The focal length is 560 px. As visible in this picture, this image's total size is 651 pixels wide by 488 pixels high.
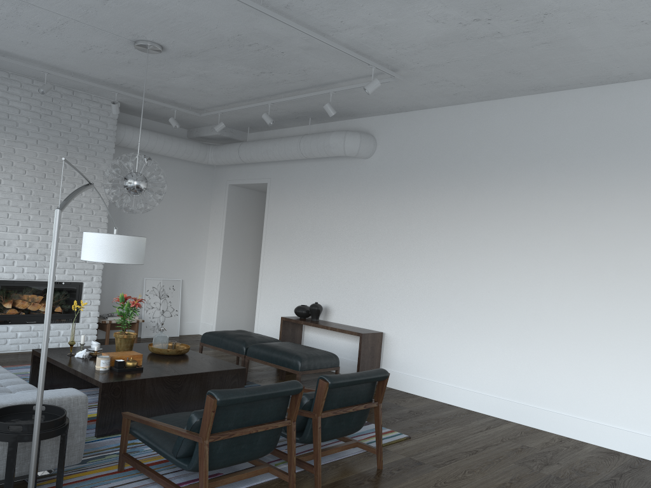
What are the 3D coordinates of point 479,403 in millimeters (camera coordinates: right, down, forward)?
(1559, 1624, 5725)

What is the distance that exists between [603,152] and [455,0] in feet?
7.43

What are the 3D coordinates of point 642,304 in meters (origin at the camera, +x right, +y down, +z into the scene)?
(2.69, 0.51, 4.79)

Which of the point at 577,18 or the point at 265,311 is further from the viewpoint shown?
the point at 265,311

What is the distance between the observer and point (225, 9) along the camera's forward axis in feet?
13.9

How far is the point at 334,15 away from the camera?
4.17 metres

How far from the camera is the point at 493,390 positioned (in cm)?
565

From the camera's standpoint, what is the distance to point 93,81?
21.5ft

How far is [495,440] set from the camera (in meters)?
4.82

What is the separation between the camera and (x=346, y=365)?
274 inches

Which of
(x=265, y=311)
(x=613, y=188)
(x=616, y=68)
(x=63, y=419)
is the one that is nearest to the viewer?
(x=63, y=419)

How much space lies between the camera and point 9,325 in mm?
6551

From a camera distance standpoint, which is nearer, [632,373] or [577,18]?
[577,18]

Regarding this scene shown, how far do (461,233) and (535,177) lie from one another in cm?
96

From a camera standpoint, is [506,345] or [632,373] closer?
[632,373]

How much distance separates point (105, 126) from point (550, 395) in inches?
239

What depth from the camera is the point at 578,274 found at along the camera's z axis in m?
5.17

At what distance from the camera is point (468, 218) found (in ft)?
19.6

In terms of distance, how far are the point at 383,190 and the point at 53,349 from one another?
3.92m

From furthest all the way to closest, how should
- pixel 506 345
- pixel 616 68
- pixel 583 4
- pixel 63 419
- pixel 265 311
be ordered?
pixel 265 311 → pixel 506 345 → pixel 616 68 → pixel 583 4 → pixel 63 419

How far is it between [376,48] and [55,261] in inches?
134

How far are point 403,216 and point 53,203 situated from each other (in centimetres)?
421

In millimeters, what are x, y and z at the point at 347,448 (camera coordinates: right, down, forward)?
(155, 1453, 3995)
